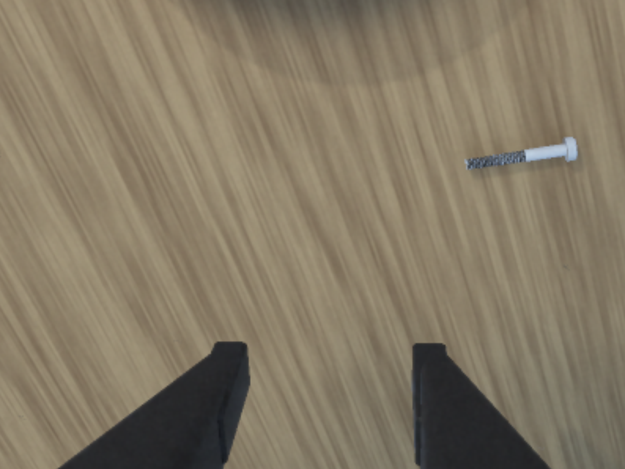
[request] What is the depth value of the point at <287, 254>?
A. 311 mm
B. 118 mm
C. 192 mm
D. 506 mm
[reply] C.
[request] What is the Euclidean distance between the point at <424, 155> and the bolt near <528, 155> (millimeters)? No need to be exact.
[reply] 25 mm.
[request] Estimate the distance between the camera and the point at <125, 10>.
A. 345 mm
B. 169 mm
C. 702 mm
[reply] B.
